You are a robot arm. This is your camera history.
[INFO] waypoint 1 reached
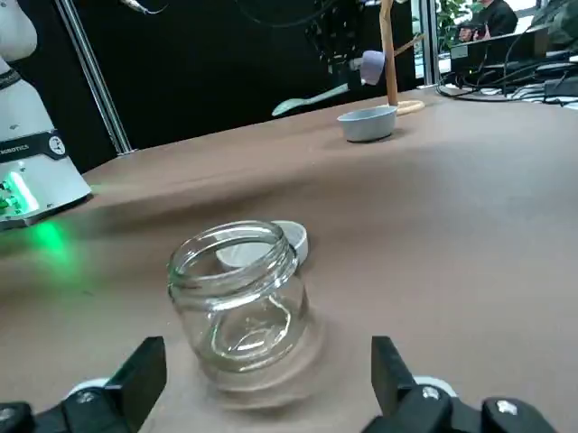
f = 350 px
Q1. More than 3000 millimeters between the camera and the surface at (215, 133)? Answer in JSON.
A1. {"value": false}

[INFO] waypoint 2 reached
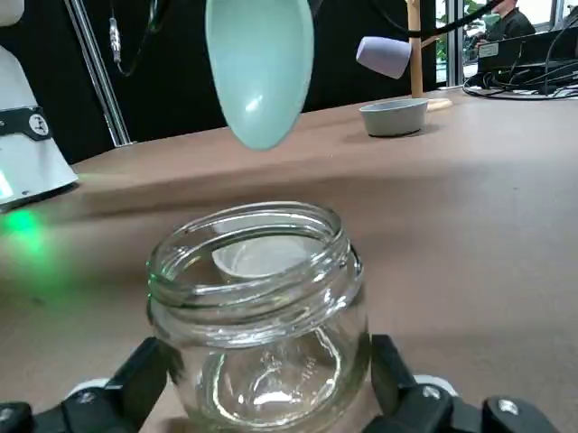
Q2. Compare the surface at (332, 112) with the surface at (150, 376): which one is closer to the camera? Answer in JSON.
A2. {"value": "surface at (150, 376)"}

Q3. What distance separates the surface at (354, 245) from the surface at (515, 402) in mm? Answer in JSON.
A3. {"value_mm": 173}

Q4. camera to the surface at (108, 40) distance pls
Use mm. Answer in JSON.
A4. {"value_mm": 1129}

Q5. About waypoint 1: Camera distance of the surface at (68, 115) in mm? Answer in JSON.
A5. {"value_mm": 1096}

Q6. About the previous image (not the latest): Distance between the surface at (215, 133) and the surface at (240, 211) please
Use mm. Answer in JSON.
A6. {"value_mm": 912}

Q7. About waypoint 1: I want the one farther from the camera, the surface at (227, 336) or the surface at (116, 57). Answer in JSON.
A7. {"value": "surface at (116, 57)"}

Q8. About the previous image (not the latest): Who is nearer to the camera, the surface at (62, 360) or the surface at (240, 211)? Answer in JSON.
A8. {"value": "surface at (62, 360)"}

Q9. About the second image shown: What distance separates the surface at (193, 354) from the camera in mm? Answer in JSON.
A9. {"value_mm": 120}

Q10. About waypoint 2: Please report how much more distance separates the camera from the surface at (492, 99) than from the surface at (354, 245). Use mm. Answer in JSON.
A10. {"value_mm": 556}

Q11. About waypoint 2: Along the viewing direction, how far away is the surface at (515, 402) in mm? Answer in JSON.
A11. {"value_mm": 89}

